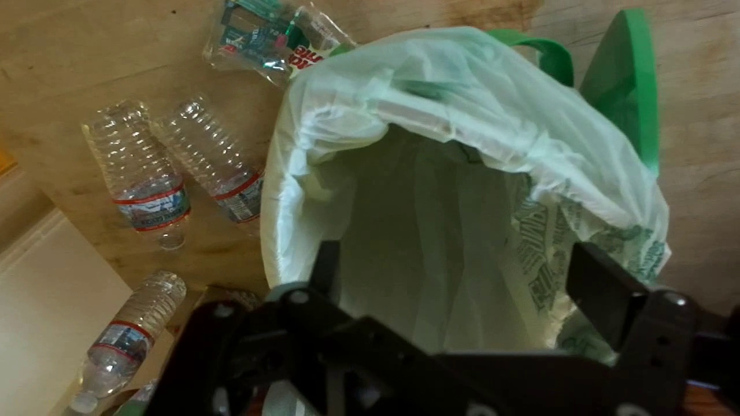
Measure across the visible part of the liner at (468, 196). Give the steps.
Actual span ~ 19.1 cm
Endpoints: (277, 119), (659, 273)
Span in pixels = sqrt((659 - 277)**2 + (273 - 119)**2) = 412 px
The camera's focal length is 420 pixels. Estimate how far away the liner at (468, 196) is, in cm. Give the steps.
Distance = focal length * actual span / span in pixels = 420 * 19.1 / 412 = 19.5 cm
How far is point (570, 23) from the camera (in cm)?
34.6
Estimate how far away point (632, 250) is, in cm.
18.5
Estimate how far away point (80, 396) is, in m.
0.492
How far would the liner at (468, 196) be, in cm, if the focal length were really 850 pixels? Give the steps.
Distance = focal length * actual span / span in pixels = 850 * 19.1 / 412 = 39.4 cm
